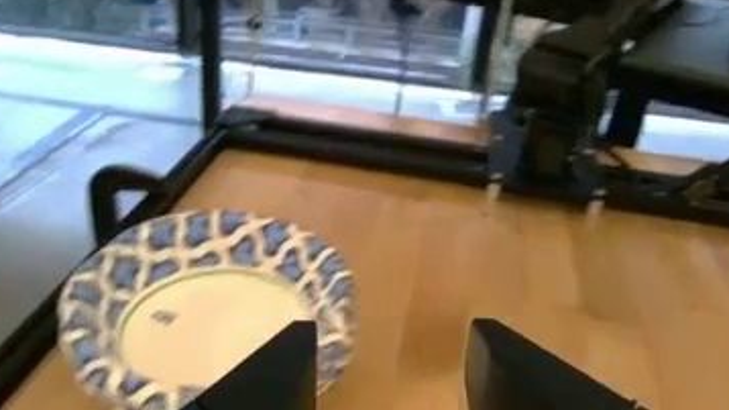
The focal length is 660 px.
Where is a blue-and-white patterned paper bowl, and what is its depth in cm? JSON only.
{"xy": [186, 294], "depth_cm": 48.6}
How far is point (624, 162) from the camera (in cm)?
73.3
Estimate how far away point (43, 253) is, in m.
1.971
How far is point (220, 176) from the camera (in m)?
0.708
